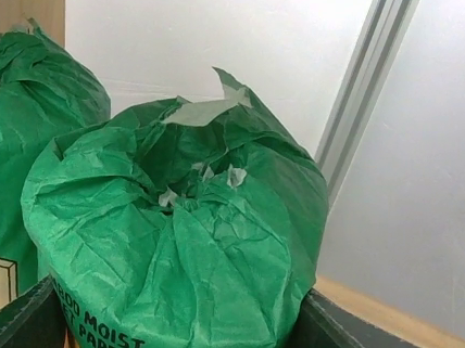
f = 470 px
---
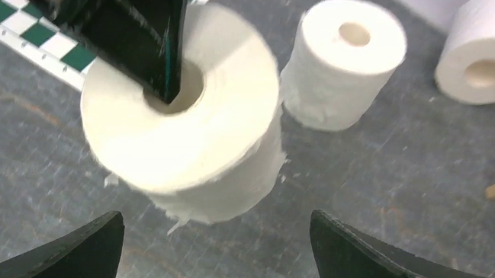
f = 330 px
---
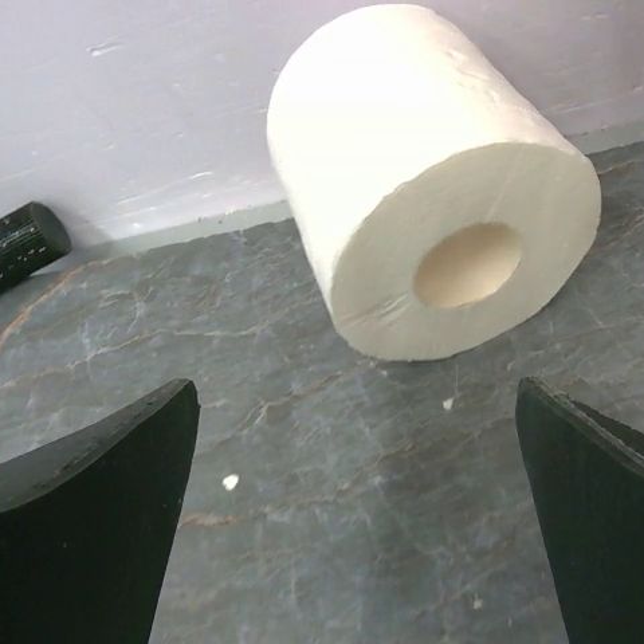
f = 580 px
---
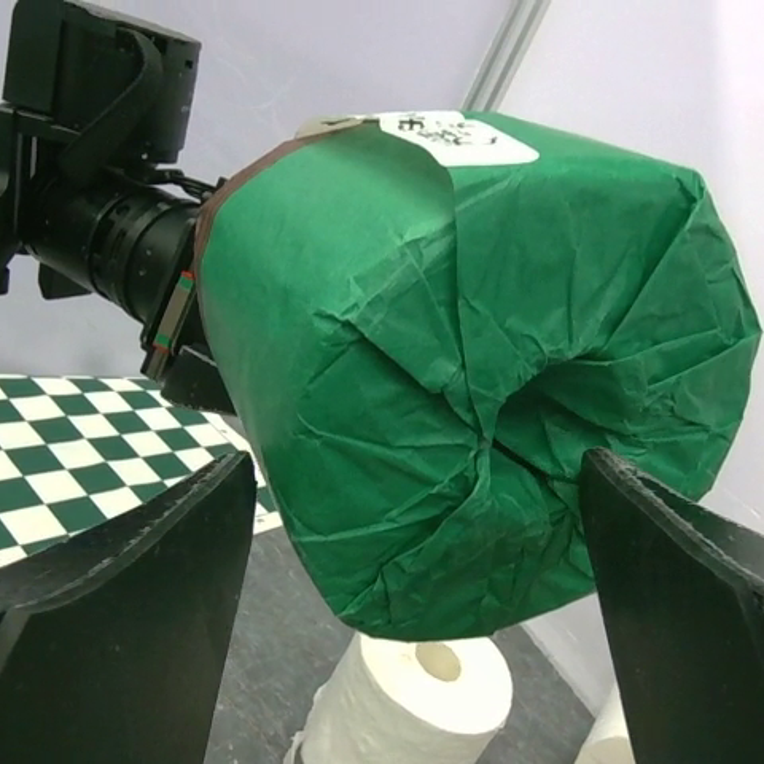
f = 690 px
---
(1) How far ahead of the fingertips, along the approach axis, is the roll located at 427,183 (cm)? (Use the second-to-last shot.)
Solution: about 5.7 centimetres
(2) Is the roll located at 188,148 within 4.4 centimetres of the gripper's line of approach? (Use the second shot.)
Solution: yep
